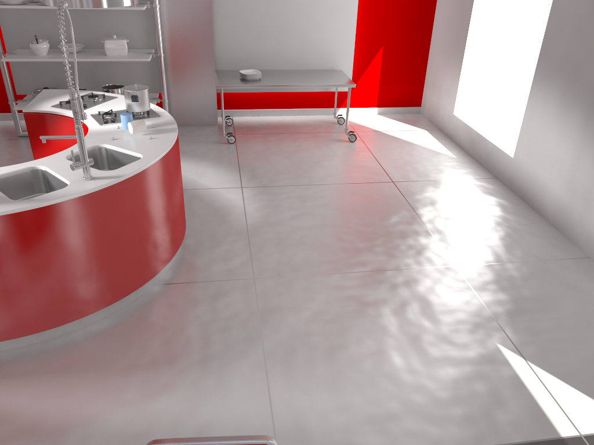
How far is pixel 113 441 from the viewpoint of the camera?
2.43 m

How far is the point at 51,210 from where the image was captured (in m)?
2.68

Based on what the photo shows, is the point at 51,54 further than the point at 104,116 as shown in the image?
Yes

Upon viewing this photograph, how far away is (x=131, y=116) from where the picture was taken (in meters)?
3.56

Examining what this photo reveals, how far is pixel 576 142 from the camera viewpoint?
13.4 ft

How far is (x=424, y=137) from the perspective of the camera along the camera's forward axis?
6323 millimetres

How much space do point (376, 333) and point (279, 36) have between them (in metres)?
4.20

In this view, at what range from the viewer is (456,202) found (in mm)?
4764

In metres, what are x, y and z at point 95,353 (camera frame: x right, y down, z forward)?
(-1.15, 0.75, 2.93)

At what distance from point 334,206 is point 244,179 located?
3.28 feet

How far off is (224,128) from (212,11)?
133cm

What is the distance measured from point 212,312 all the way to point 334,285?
866 millimetres

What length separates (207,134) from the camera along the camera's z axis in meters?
6.18

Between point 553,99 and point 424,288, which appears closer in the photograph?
point 424,288

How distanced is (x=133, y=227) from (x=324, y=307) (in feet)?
4.29

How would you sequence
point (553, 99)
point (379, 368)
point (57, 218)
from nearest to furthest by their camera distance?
point (57, 218) < point (379, 368) < point (553, 99)

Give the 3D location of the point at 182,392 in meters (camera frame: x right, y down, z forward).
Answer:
(-0.60, 0.89, 2.70)

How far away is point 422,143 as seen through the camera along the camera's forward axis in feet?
20.1

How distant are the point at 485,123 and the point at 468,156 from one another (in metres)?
0.46

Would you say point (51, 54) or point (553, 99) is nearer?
point (553, 99)

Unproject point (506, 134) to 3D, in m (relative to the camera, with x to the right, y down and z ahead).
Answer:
(2.26, -0.95, 5.57)

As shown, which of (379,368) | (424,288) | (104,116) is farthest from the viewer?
(104,116)

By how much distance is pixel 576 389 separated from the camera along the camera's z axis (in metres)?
2.80
